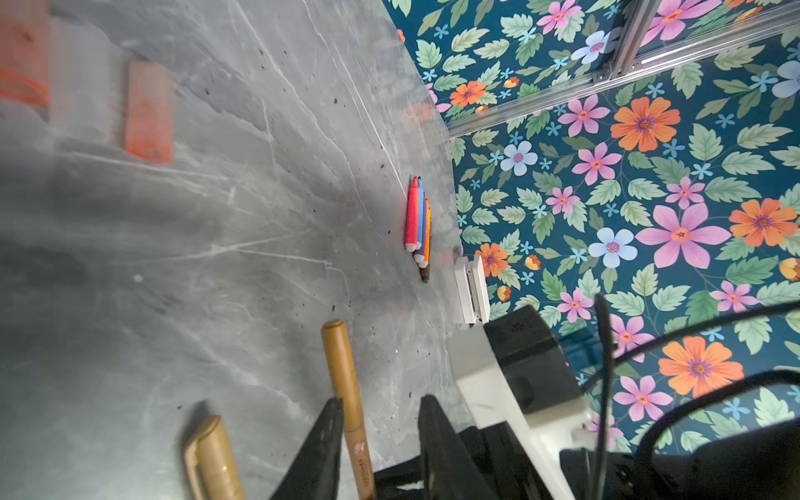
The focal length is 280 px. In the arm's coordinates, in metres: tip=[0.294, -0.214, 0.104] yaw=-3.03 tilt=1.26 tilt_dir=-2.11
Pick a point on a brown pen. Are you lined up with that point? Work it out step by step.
Brown pen: at (334, 330)
Going straight down, the gripper lands at: (208, 406)
Offset right in the image ≈ 0.015 m
Offset up in the image ≈ 0.030 m
Image right, in the arm's axes = (cos(yaw), sin(yaw)) = (cos(-3.03), sin(-3.03)) = (-0.994, -0.111)
Image up, in the arm's axes = (-sin(yaw), cos(yaw)) = (0.111, -0.994)
Move = offset right × image right + offset up × image up = 0.015 × (-0.994, -0.111) + 0.030 × (0.111, -0.994) = (-0.012, -0.031) m
New position = tip + move = (0.294, -0.214) + (-0.012, -0.031) = (0.282, -0.245) m
Distance to move = √((-0.012)² + (-0.031)²) = 0.033 m
Lined up (within 0.02 m)? 0.033 ≥ 0.02, so no
